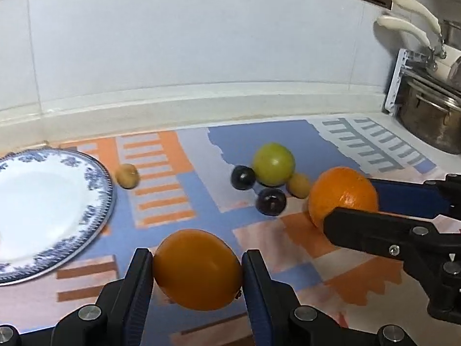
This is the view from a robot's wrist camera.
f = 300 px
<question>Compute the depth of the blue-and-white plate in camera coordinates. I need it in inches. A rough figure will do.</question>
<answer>12 in.</answer>
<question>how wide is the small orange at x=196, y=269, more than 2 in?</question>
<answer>No.</answer>
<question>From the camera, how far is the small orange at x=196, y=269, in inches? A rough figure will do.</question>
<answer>4 in.</answer>
